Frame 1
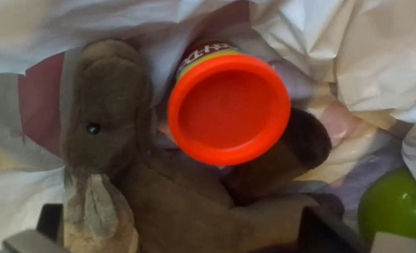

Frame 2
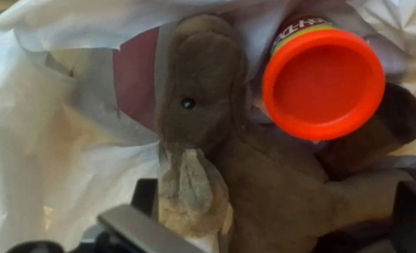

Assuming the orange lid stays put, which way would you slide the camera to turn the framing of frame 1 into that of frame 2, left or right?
Left
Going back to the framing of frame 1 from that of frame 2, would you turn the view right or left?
Right
